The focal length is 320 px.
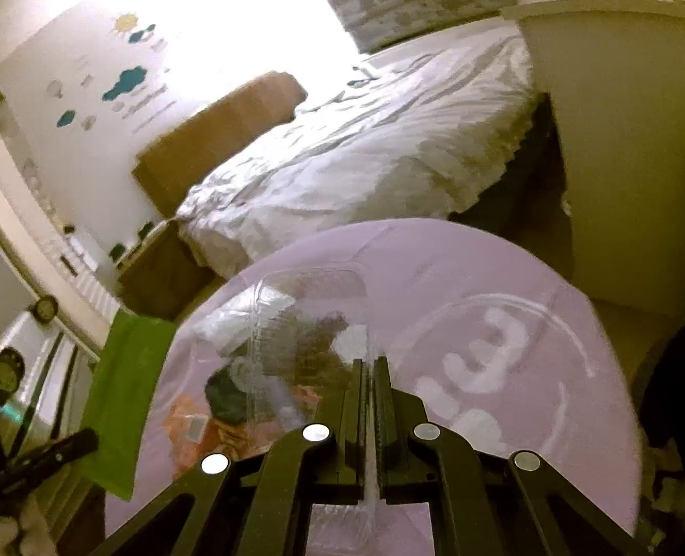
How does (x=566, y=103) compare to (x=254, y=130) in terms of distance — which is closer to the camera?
(x=566, y=103)

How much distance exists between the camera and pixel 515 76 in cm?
88.0

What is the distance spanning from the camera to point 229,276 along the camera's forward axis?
1574mm

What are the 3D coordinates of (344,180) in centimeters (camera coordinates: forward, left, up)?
(70.5, -0.3, 22.2)

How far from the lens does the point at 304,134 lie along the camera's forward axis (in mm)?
1955

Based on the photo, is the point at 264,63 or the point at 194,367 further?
the point at 264,63

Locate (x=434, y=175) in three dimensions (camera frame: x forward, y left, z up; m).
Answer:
(0.676, -0.204, 0.234)

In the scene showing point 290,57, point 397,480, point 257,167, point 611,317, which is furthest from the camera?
point 290,57

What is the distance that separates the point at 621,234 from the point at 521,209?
0.558 meters

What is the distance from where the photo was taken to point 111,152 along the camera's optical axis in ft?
6.048

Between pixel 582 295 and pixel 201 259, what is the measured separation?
6.632 feet

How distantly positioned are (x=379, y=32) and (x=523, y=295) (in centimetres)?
222.3

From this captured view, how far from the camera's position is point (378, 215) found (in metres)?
0.599

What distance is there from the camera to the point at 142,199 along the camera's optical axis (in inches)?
81.69

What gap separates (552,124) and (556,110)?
92.6 cm

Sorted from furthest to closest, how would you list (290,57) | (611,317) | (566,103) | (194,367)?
(290,57)
(611,317)
(566,103)
(194,367)

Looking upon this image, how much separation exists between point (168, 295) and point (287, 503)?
223.0 cm

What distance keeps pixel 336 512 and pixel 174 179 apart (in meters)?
2.463

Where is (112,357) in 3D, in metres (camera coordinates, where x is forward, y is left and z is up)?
(0.200, 0.185, -0.060)

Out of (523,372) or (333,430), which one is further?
(523,372)

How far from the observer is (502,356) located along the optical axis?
19.1cm

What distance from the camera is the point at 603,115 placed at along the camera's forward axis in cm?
37.3

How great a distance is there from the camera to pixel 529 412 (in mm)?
153
